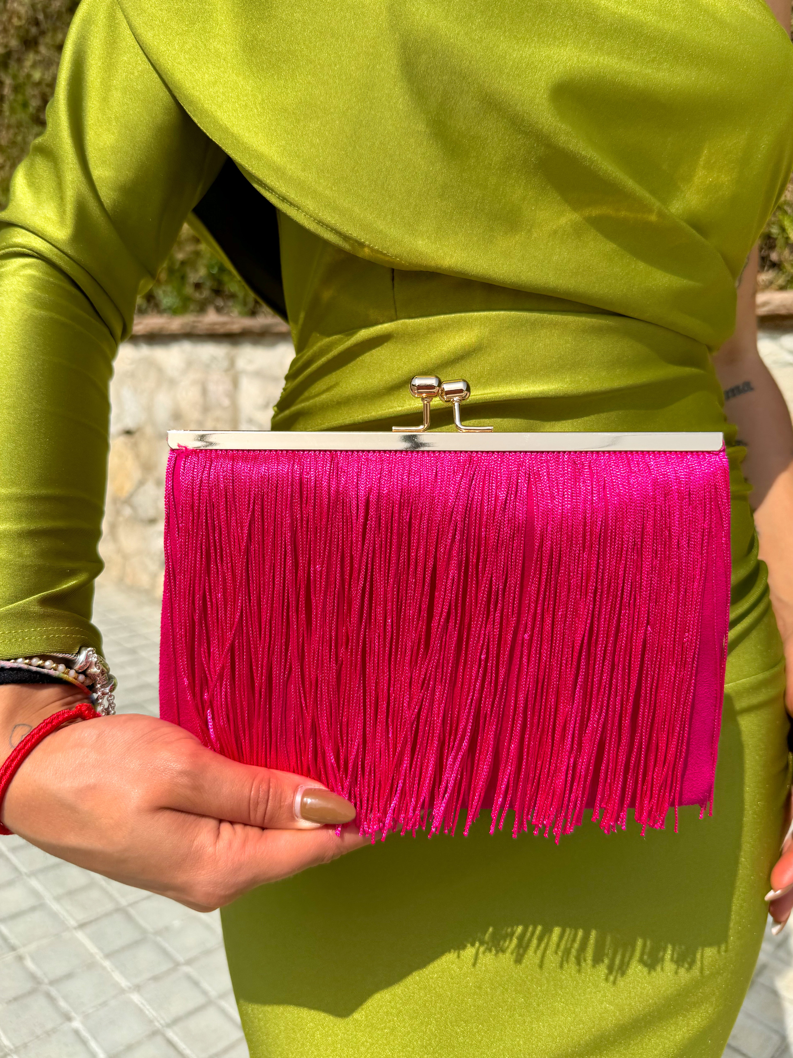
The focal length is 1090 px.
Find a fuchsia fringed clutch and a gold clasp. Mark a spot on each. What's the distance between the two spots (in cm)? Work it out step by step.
Fuchsia fringed clutch: pixel (453, 617), depth: about 45.7 cm
Gold clasp: pixel (447, 396), depth: about 45.0 cm
Gap in the image plane: about 9.1 cm
Depth gap = 45.7 - 45.0 = 0.7 cm
Total distance = sqrt(gap in the image plane^2 + depth gap^2) = sqrt(9.1^2 + 0.7^2) = 9.1 cm
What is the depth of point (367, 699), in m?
0.46
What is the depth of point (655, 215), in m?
0.48
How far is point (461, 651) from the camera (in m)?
0.46
